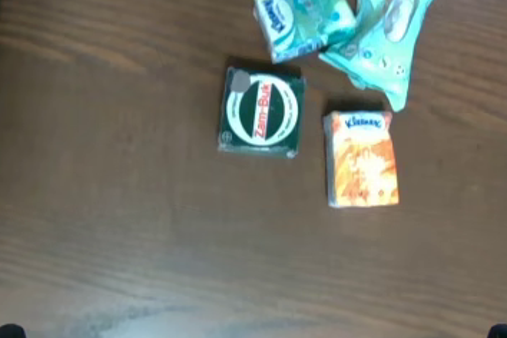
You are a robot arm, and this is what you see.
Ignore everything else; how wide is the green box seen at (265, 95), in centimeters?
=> 6.0 centimeters
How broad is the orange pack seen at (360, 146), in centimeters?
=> 5.1 centimeters
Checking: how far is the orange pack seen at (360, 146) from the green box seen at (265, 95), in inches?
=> 3.3 inches
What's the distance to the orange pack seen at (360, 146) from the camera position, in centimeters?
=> 35.7 centimeters
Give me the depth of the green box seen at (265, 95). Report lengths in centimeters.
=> 36.2 centimeters
